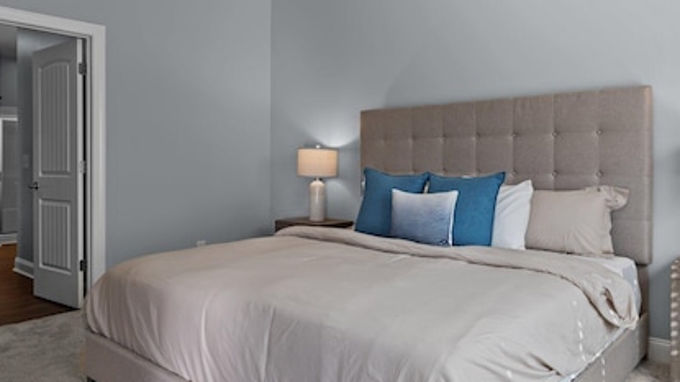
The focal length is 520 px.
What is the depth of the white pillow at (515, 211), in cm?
294.1
